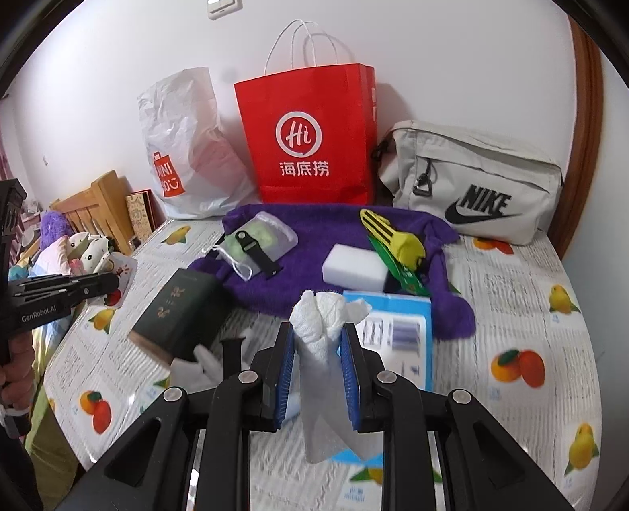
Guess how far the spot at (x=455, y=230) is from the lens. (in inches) 14.7 in
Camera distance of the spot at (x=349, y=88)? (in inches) 12.3 in
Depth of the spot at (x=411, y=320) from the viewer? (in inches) 8.0 in
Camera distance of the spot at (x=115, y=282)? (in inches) 7.0 in
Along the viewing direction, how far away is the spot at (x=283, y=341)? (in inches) 3.8 in
